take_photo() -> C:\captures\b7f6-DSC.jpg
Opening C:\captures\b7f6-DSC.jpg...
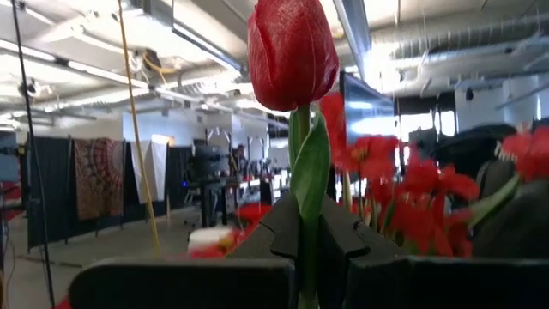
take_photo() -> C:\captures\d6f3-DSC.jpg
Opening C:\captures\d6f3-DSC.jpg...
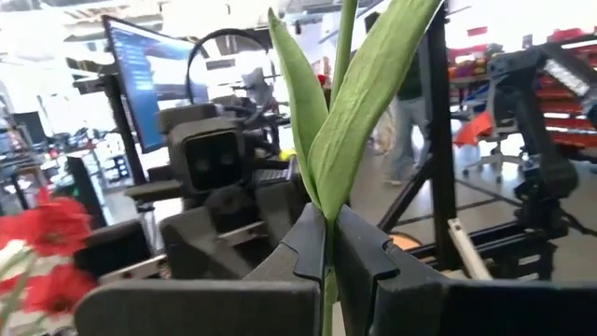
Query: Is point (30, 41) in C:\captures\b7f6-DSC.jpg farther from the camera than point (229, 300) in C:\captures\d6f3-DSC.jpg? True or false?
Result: True
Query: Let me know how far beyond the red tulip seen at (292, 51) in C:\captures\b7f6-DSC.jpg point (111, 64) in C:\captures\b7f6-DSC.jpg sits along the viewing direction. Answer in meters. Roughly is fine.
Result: 3.9m
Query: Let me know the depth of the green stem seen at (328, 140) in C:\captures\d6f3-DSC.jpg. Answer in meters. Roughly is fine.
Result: 0.1m
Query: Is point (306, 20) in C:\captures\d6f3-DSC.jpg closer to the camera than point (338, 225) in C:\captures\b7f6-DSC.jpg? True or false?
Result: False
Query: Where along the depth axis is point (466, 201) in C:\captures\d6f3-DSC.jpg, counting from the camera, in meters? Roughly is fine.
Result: 2.8m
